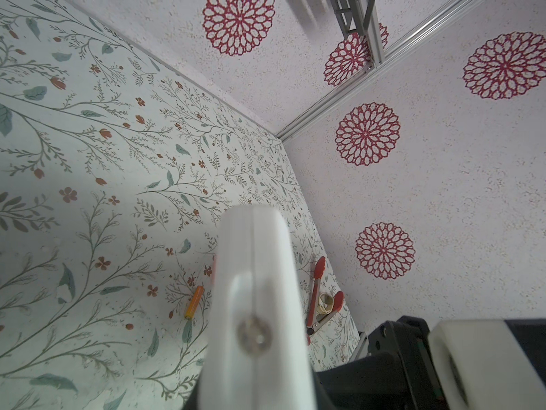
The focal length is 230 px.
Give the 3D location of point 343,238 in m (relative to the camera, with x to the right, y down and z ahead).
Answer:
(0.246, 0.113, 0.841)

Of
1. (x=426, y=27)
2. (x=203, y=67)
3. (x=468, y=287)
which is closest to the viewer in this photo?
(x=203, y=67)

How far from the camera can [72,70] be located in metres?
0.30

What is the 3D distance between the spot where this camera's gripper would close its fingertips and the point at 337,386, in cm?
8.3

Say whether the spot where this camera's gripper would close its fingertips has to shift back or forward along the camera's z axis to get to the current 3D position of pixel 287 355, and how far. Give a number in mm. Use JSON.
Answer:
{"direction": "back", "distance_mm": 31}

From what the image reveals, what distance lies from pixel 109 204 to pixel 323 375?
0.922ft

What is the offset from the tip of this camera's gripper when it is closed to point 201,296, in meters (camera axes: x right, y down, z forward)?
(-0.095, 0.069, 0.222)

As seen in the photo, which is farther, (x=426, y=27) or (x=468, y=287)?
(x=426, y=27)

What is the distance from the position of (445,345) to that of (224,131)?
0.57 meters

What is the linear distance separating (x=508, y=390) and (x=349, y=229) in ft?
2.56

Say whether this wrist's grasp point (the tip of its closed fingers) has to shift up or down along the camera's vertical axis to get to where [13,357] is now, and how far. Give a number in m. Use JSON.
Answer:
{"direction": "down", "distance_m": 0.059}

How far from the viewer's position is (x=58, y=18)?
0.32 m

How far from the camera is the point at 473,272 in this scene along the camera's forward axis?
0.66 metres

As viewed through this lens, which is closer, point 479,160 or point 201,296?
point 201,296

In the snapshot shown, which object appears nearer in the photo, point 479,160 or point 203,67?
point 203,67

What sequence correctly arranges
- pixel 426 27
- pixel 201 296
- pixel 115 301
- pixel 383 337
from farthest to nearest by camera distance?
1. pixel 426 27
2. pixel 201 296
3. pixel 115 301
4. pixel 383 337

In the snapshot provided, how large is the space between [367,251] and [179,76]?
73.9 centimetres

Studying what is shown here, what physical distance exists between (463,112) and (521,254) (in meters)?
0.38

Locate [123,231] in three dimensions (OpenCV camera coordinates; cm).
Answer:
(-18.3, 3.1, 26.9)

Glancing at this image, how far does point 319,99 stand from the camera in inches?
34.52

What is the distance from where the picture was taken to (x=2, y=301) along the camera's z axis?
0.553ft

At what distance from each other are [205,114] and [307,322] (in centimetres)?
50.5

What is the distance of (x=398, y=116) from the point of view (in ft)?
2.55

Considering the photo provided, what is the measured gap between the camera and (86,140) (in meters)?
0.28

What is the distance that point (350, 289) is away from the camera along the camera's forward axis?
81.5 cm

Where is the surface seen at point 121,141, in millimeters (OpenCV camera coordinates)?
(-220, -87, 319)

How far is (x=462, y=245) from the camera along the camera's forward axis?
2.220 ft
